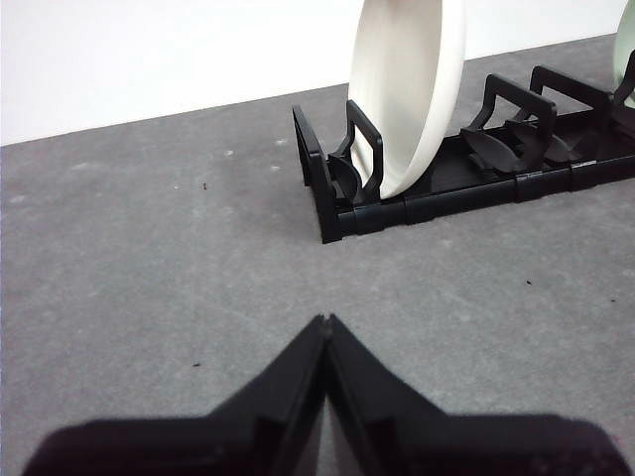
Input: How far off is the spot at pixel 162,163 from whoever took this picture? A rough figure will do.
Output: approx. 0.54 meters
Input: Which sits further from the lens, the spot at pixel 176,78 or the spot at pixel 95,303?
Output: the spot at pixel 176,78
Input: Find the distance between the spot at pixel 439,29 and the camera. A rough figure will do.
Output: approx. 0.28 meters
Input: What's the camera's distance to the spot at pixel 137,100? A rough figure will do.
Output: approx. 0.67 meters
